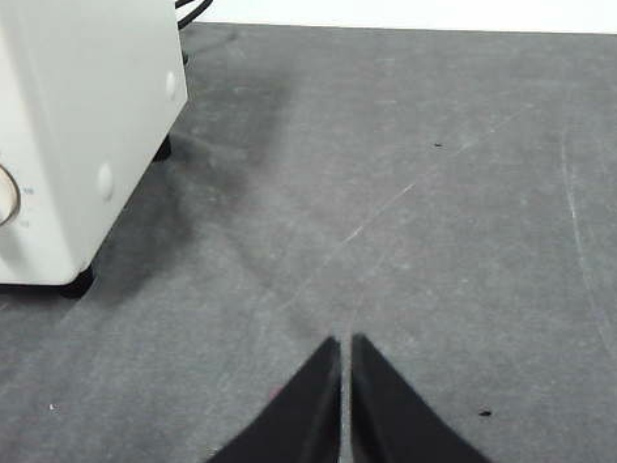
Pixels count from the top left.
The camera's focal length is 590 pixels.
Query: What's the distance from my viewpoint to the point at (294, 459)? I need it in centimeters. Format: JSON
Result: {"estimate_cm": 7.7}
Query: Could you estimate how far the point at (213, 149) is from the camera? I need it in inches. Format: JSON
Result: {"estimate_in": 17.2}
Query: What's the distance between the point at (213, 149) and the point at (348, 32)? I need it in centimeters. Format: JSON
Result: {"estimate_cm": 30.8}
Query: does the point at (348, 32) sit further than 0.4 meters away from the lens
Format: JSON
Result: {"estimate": true}
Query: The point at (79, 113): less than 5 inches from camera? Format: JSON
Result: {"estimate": false}
